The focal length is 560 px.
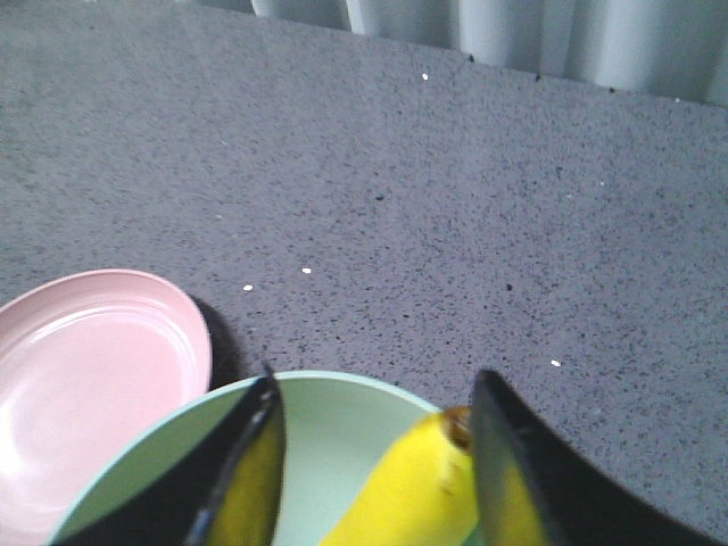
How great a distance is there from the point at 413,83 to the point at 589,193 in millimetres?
210

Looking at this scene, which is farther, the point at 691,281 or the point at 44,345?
the point at 44,345

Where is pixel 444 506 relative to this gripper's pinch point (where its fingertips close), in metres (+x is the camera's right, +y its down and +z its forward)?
(0.024, 0.047, 0.062)

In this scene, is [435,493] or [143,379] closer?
[435,493]

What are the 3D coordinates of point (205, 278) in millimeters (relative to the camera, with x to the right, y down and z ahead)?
(-121, 12, 412)

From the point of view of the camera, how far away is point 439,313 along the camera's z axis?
1.180 ft

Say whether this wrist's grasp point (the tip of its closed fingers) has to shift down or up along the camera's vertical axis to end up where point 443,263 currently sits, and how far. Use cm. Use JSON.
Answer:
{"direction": "up", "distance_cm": 3.0}

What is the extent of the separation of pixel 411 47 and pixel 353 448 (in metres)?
0.45

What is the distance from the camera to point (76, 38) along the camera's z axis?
0.72 m

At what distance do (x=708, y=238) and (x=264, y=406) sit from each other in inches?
14.17

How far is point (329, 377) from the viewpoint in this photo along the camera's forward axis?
0.754 ft

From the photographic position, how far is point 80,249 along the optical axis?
0.46m

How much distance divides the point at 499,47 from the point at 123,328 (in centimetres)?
40.0

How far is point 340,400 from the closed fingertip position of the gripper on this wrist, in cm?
11.8

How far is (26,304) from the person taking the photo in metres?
0.39

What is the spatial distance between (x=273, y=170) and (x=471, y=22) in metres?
0.23

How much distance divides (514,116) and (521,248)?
0.488 ft

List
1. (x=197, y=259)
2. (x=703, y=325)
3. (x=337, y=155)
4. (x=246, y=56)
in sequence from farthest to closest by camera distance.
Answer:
(x=246, y=56) > (x=337, y=155) > (x=197, y=259) > (x=703, y=325)

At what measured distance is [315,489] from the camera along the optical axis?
0.26 metres

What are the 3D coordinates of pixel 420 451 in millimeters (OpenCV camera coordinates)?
(17, 63, 184)

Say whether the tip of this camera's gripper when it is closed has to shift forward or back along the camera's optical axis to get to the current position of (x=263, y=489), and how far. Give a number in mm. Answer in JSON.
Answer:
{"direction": "back", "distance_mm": 33}

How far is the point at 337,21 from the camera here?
2.011ft

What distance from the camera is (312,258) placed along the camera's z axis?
1.337ft

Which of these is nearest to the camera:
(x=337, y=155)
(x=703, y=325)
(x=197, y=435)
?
(x=197, y=435)

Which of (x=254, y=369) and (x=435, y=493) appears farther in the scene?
(x=254, y=369)

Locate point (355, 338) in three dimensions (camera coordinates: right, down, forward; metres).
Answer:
(-0.008, 0.050, 0.357)

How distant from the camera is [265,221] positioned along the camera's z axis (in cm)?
44.3
